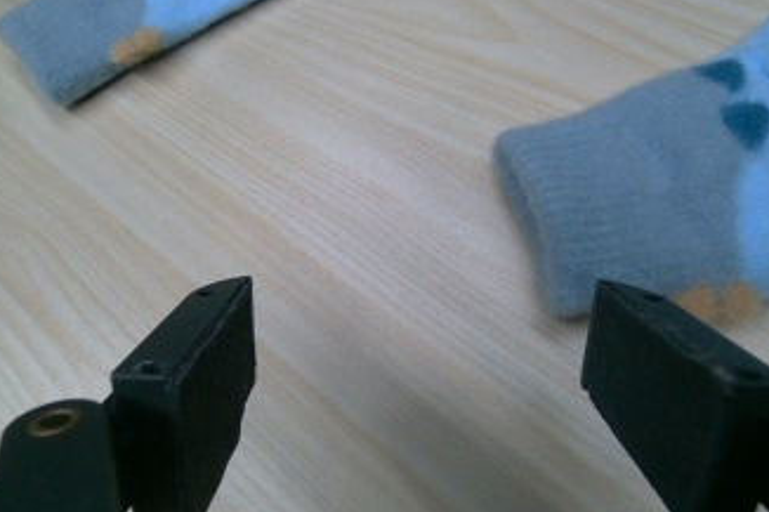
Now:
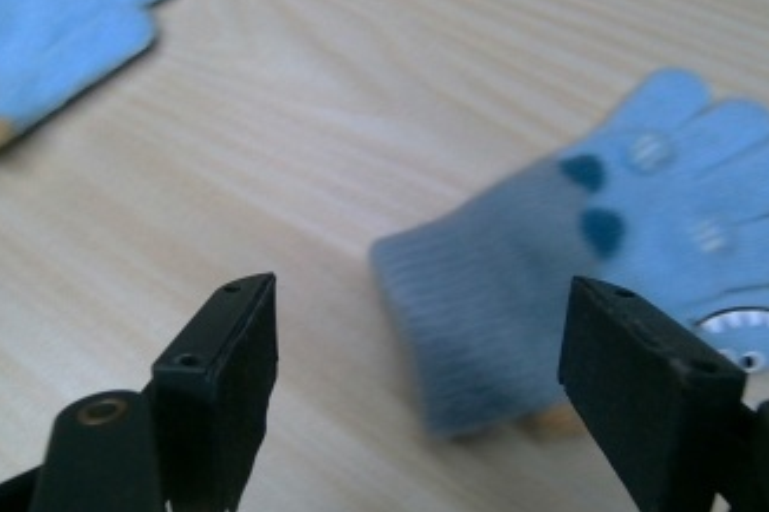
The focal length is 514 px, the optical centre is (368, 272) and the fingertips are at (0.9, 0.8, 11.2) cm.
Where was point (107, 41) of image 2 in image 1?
out of view
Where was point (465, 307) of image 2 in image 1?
[597, 187]
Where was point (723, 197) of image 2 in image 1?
out of view
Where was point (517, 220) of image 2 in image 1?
[652, 115]
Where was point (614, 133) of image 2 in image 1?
[753, 48]
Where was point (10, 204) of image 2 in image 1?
[148, 107]
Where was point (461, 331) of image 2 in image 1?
[591, 206]
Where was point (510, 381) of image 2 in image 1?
[645, 256]
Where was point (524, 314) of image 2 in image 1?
[660, 198]
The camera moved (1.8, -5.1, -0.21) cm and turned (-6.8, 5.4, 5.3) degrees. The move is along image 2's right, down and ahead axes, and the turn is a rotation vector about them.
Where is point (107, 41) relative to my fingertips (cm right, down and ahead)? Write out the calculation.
Match in image 1: out of view, so can't triangulate
Depth by eye ~ 17.8 cm
Right of the camera = (x - centre x) * depth / focal length = (107 - 368) * 17.8 / 514 = -9.0 cm
Down from the camera = (y - centre y) * depth / focal length = (41 - 272) * 17.8 / 514 = -8.0 cm
From the fingertips = (right, down, depth) - fingertips = (-9.0, -8.0, 17.8) - (0.9, 0.8, 11.2) = (-9.9, -8.8, 6.6) cm
Between the fingers? no
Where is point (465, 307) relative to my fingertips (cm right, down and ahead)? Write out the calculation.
Match in image 1: (597, 187)
Lens distortion: small
Corrected for the turn = (597, 187) rotated by (6.8, -5.4, -5.3) degrees = (535, 108)
Disparity in y = 108 - 307 = -199 px
Pixels from centre = 108 - 272 = -164 px
Depth = (focal length * move down - pixels from centre * move ahead) / disparity = (514 * (-5.1) - (-164) * (-0.21)) / (-199) = (-2621.4 - 34.44) / (-199) = -2655.84 / (-199) = 13.3 cm
Right of the camera = (x - centre x) * depth / focal length = (465 - 368) * 13.3 / 514 = 2.5 cm
Down from the camera = (y - centre y) * depth / focal length = (307 - 272) * 13.3 / 514 = 0.9 cm
From the fingertips = (right, down, depth) - fingertips = (2.5, 0.9, 13.3) - (0.9, 0.8, 11.2) = (1.6, 0.1, 2.1) cm
Between the fingers? no
